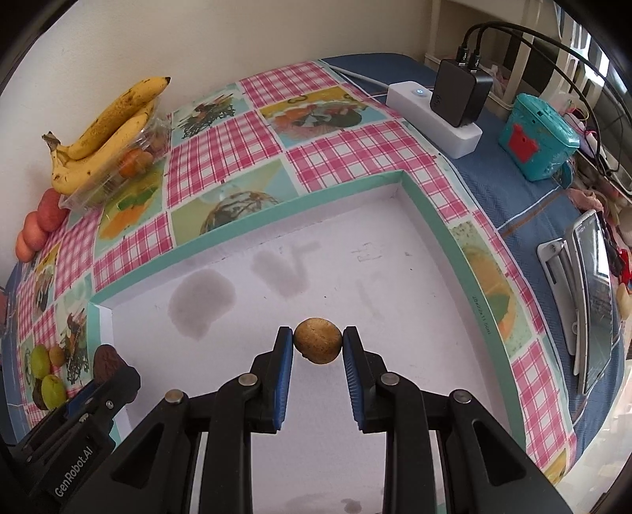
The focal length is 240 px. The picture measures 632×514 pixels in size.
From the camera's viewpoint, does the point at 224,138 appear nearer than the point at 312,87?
Yes

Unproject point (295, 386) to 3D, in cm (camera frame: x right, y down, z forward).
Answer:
(-1.2, 7.2, 14.1)

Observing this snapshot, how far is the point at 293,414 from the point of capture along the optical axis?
5.27 inches

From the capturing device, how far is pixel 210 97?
0.282 metres

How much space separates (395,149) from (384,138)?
1.8cm

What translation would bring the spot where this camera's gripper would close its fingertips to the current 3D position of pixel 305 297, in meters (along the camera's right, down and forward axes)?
(-0.007, -0.019, 0.031)

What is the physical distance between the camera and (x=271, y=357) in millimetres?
90

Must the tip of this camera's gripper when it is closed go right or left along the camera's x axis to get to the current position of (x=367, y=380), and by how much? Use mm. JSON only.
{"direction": "right", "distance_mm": 17}

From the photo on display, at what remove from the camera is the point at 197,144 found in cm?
23.8

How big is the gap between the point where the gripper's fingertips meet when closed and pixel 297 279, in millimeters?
49

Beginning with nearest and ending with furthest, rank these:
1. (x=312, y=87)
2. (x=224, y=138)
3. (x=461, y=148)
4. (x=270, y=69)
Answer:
(x=461, y=148) → (x=224, y=138) → (x=312, y=87) → (x=270, y=69)

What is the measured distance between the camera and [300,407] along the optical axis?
135 millimetres

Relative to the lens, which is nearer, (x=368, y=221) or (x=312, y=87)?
(x=368, y=221)

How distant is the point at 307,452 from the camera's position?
12.4 centimetres

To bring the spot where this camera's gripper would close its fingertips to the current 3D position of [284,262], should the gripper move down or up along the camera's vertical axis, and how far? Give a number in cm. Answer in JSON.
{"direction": "up", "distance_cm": 4.3}

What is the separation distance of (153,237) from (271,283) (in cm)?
13.0

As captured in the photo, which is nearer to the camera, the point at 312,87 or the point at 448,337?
the point at 448,337

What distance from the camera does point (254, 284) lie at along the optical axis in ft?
0.549

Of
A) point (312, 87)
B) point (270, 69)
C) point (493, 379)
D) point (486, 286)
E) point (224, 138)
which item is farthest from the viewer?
point (270, 69)

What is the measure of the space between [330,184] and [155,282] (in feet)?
0.546

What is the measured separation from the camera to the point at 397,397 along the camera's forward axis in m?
0.065

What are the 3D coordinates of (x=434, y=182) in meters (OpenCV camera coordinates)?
(0.105, -0.078, 0.184)

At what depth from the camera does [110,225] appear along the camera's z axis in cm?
20.6

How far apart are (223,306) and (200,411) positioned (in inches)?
4.18

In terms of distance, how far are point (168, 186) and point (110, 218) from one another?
0.099 metres

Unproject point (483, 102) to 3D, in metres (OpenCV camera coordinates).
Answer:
(0.164, -0.164, 0.149)
